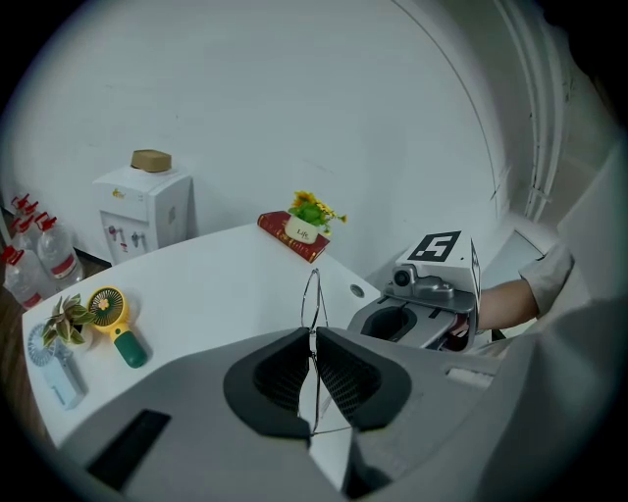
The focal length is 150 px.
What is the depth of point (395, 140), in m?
0.619
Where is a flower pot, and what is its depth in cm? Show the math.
Pixel: (299, 230)
Edges: (287, 224), (315, 238)
Size in pixels = sqrt((315 - 287)^2 + (238 - 224)^2) = 31 px
Actual size ≈ 11.5 cm
Depth = focal length * actual size / size in pixels = 150 * 11.5 / 31 = 55.6 cm
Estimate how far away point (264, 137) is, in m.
0.514
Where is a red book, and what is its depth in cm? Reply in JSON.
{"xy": [273, 222], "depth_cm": 57.4}
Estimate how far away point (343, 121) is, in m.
0.532
